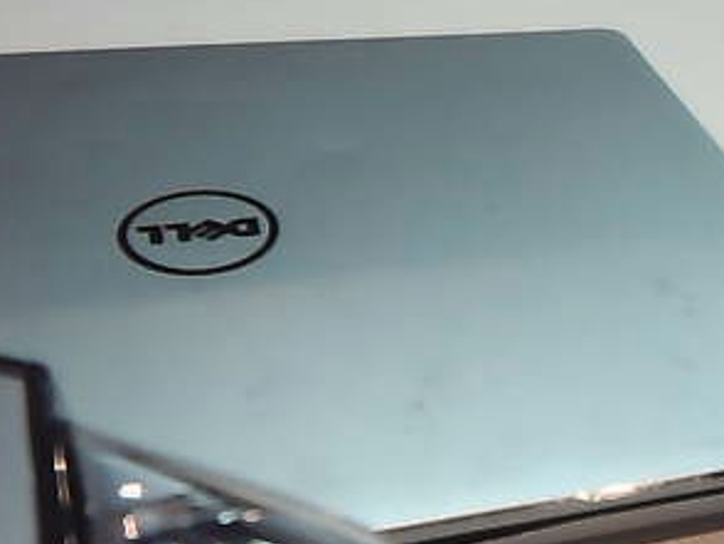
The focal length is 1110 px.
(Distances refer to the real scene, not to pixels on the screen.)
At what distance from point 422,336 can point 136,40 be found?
0.229 m

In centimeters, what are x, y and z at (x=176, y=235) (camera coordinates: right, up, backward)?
(-4.7, 0.9, -30.3)

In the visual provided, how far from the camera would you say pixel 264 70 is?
0.383 m

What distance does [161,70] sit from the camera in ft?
1.251

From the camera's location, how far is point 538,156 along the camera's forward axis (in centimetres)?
33.8

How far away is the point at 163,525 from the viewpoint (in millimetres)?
223

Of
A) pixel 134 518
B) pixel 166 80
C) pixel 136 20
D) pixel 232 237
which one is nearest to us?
pixel 134 518

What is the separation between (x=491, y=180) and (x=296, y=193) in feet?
0.182

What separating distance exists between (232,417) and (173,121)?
13.3 centimetres

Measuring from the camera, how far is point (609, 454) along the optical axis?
0.235 metres

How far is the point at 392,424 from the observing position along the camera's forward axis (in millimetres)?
243

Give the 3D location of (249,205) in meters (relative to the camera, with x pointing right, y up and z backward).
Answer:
(-0.030, 0.018, -0.315)

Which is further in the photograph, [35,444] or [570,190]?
[570,190]

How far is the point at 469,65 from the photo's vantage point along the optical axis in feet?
1.276

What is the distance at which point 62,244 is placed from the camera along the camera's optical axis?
0.980 feet

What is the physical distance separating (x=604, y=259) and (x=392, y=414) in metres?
0.082

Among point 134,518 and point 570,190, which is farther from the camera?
point 570,190

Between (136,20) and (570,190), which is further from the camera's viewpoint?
(136,20)

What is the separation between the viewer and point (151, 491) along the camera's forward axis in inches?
9.05

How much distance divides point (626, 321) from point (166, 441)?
4.43 inches

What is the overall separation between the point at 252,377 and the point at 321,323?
0.024 m

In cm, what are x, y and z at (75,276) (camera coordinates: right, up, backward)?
(-6.8, -0.2, -28.8)

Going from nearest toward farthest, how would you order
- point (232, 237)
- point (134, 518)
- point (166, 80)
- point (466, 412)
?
point (134, 518) → point (466, 412) → point (232, 237) → point (166, 80)
